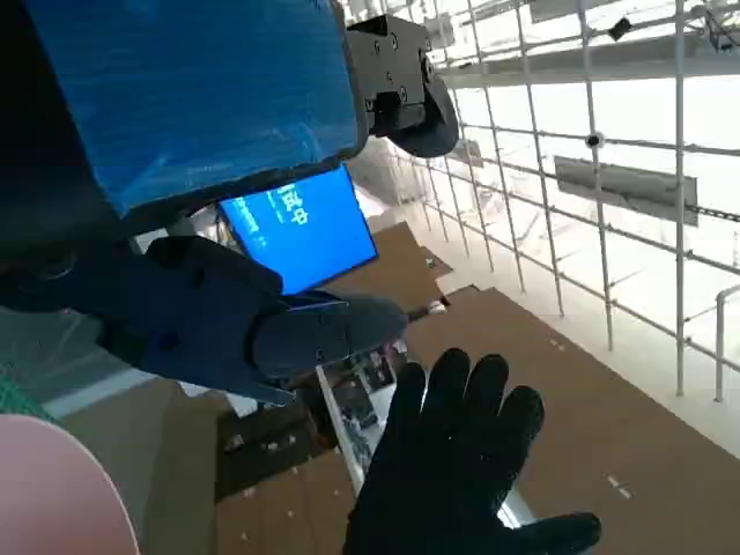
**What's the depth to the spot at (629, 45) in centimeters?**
256 cm.

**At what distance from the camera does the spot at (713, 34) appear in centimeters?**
212 cm.

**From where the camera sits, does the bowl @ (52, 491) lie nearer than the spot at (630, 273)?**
Yep.

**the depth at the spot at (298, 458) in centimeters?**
293 cm.

